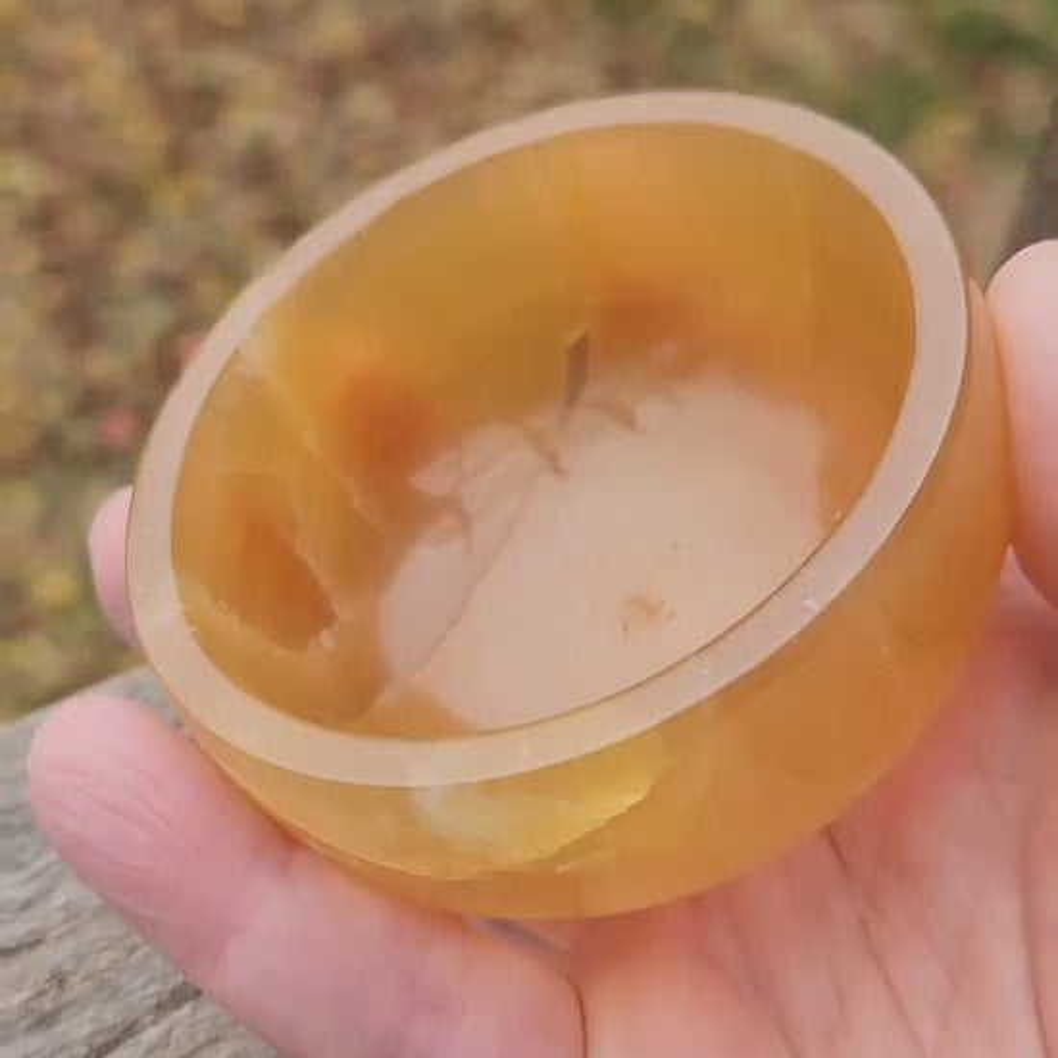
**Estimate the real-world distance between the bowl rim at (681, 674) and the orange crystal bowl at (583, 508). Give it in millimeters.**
52 mm

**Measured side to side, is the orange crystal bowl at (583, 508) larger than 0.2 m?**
no

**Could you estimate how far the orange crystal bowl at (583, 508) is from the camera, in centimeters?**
27 cm

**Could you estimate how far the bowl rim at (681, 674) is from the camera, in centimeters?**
22 cm

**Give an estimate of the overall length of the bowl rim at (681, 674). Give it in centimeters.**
7 cm

